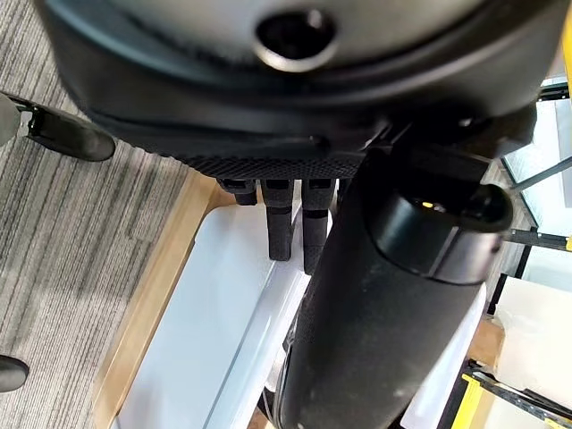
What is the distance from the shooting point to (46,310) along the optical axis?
20.23 inches

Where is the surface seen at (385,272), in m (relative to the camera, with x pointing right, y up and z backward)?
(0.020, -0.011, -0.063)

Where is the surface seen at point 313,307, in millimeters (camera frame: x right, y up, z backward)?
(4, -23, -79)

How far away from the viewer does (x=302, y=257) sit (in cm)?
19.9

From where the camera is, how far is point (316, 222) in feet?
0.524

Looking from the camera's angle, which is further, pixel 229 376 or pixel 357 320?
pixel 229 376

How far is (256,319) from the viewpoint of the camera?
0.209 m

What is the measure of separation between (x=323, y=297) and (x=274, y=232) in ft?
0.351

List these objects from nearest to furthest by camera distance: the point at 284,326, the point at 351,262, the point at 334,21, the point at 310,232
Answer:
the point at 334,21 → the point at 351,262 → the point at 310,232 → the point at 284,326

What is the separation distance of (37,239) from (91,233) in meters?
0.080

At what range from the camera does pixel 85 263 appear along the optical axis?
530 millimetres

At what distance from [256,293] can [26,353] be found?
1.965ft

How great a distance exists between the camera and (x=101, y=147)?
19.23 inches

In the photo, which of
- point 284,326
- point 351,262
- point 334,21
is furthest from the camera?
point 284,326

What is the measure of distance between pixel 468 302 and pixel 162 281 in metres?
0.541

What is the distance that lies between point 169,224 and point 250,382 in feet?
1.554

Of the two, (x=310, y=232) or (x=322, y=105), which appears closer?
(x=322, y=105)

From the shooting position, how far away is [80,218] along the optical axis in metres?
0.512

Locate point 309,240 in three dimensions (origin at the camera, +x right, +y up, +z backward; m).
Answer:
(0.007, -0.009, -0.173)

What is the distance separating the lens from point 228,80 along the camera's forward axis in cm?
4.9

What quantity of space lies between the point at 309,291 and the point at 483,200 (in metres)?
0.051

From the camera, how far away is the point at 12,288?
479 mm

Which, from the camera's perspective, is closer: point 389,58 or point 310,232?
point 389,58
